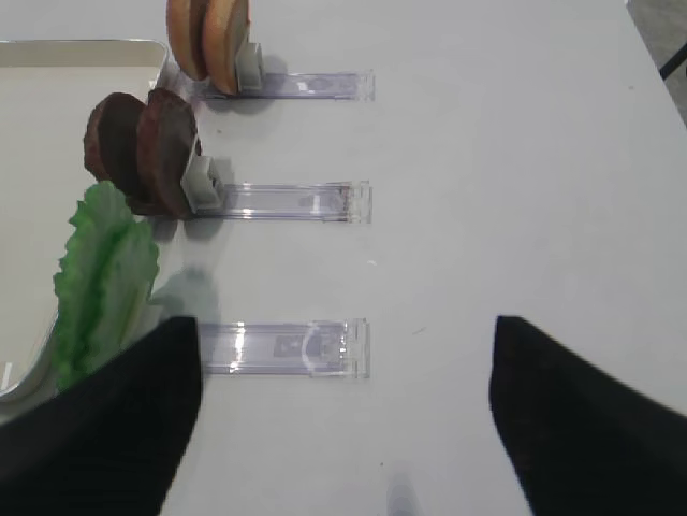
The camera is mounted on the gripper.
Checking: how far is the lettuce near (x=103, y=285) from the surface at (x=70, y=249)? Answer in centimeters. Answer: 2.7 centimeters
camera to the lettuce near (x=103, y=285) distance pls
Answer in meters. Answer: 0.264 meters
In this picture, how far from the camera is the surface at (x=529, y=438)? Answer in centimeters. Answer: 10.1 centimeters
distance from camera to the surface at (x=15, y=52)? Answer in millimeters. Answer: 529 millimeters
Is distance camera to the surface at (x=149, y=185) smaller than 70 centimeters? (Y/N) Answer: Y
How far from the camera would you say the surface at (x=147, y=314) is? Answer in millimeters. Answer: 315 millimeters
